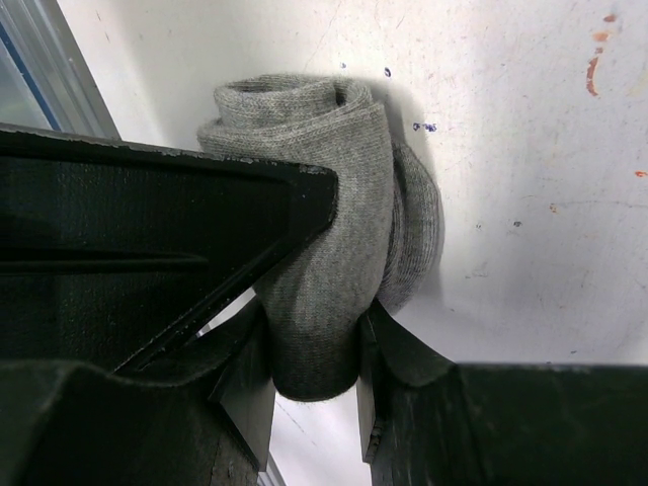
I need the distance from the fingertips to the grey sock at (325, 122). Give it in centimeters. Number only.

7.1

